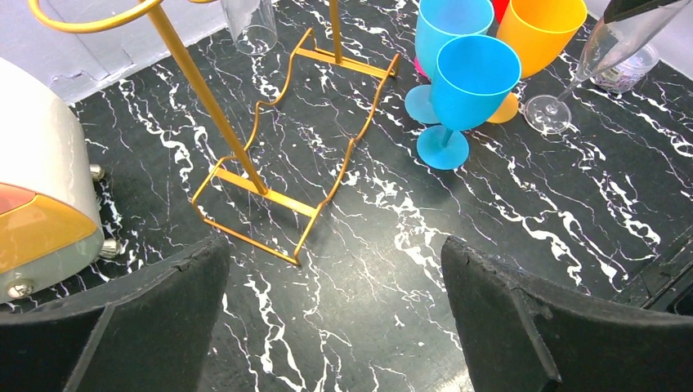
Query: In image coordinates, is the rack at pixel [256, 188] located right or left of the orange goblet at pixel [530, 37]?
a. left
b. right
Result: a
Query: Down or up in the picture: which way must the orange goblet at pixel [530, 37] go to end up at the rack at pixel [256, 188]?
a. up
b. down
Result: b
